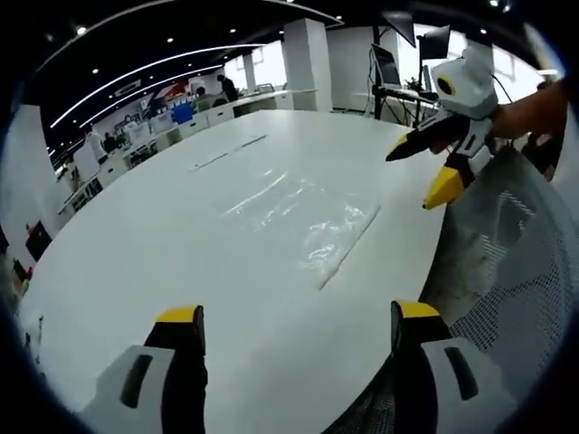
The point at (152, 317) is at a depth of 17.5 centimeters.
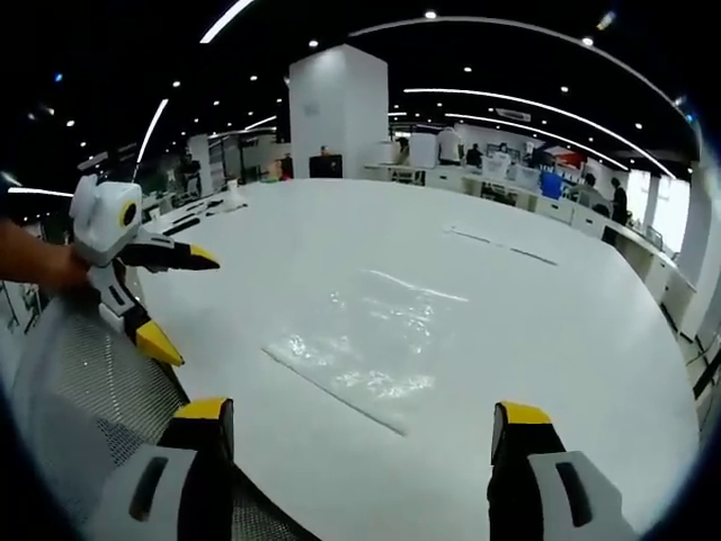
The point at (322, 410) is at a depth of 17.8 centimeters.
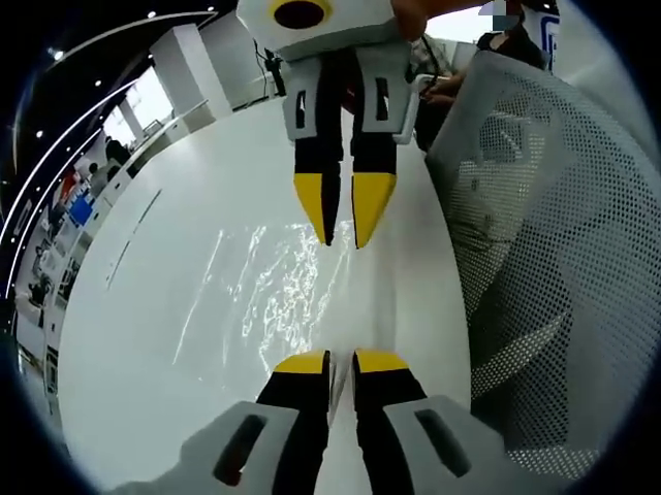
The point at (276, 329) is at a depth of 16.8 centimeters.
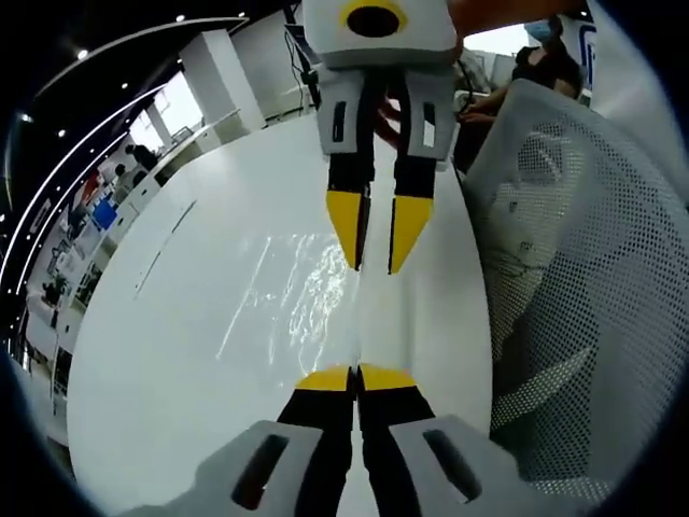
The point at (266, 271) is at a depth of 26.0 centimeters.
